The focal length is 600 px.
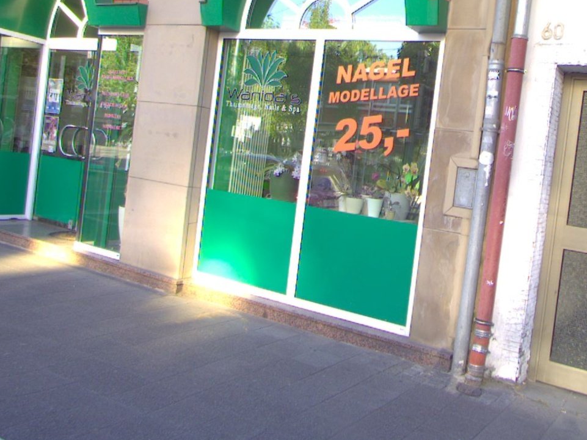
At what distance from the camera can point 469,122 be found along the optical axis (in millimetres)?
4216

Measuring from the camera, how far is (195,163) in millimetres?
5807

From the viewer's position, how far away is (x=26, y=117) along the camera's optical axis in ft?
33.2

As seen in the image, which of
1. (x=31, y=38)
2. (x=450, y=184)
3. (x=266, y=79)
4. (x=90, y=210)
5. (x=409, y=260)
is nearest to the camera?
(x=450, y=184)

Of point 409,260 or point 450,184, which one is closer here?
point 450,184

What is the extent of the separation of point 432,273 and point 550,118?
1.37 m

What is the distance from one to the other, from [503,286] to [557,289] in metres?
0.41

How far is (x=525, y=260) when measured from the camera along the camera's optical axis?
13.3 feet

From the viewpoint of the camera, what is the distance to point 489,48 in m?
4.06

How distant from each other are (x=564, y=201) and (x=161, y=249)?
3699mm

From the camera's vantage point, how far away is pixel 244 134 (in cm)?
605

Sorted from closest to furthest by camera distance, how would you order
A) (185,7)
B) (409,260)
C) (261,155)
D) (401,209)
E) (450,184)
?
1. (450,184)
2. (409,260)
3. (401,209)
4. (185,7)
5. (261,155)

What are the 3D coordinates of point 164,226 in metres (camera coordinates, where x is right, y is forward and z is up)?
(-1.19, 5.97, -0.05)

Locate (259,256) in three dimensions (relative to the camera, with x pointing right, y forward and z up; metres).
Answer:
(-0.28, 5.46, -0.30)

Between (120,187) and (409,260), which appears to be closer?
(409,260)

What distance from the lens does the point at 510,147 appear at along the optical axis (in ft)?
13.0

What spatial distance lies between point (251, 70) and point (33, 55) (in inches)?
217

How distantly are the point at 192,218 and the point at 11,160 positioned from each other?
3.52 meters

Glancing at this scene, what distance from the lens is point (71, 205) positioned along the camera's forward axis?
26.0 feet

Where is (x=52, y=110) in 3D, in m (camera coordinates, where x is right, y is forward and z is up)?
(-3.02, 8.24, 1.36)

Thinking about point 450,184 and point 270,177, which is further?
point 270,177

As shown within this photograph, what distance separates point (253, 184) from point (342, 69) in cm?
178

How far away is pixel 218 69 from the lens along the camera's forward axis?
19.1 feet
